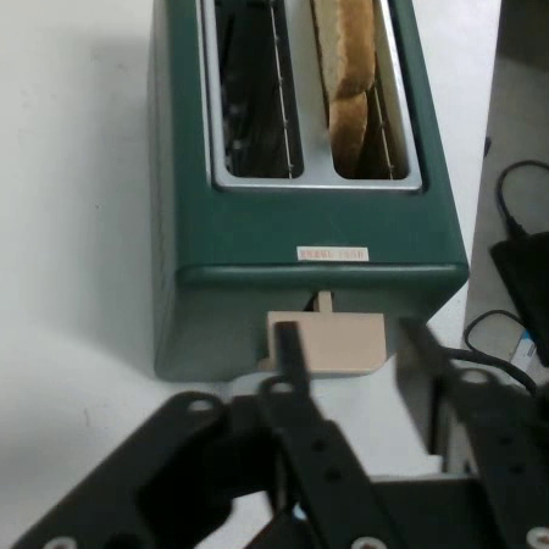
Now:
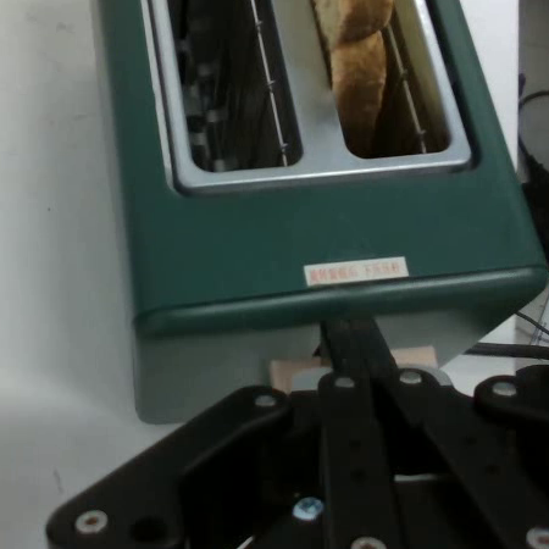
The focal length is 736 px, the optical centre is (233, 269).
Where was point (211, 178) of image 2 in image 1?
[238, 181]
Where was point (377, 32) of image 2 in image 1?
[363, 92]
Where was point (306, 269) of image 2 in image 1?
[298, 248]
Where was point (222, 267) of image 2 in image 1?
[241, 242]
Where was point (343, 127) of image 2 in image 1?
[334, 156]
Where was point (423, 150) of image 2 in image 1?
[390, 179]
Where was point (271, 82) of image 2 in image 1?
[286, 121]
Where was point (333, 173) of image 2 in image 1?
[323, 187]
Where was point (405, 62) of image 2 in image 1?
[384, 116]
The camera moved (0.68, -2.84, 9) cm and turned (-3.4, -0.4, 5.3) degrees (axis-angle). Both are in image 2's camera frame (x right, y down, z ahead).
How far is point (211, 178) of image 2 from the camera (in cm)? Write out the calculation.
Same point in image 1: (238, 181)
Lens distortion: small
With the camera's turn undone = (238, 181) rotated by (3.4, 0.4, -5.3) degrees = (233, 136)
Disparity in y = 136 - 178 = -42 px
Pixels from centre = 136 - 269 = -133 px
Depth = (focal length × move down - pixels from centre × move ahead) / disparity = (736 × (-2.84) - (-133) × 9) / (-42) = (-2090.24 - (-1197)) / (-42) = -893.24 / (-42) = 21.3 cm
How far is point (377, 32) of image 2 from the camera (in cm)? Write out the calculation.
Same point in image 1: (363, 92)
Lens distortion: small
With the camera's turn undone = (363, 92) rotated by (3.4, 0.4, -5.3) degrees = (351, 33)
Disparity in x = 351 - 377 = -26 px
Pixels from centre = 351 - 233 = 118 px
Depth = (focal length × move right - pixels from centre × move ahead) / disparity = (736 × 0.68 - 118 × 9) / (-26) = (500.48 - 1062) / (-26) = -561.52 / (-26) = 21.6 cm
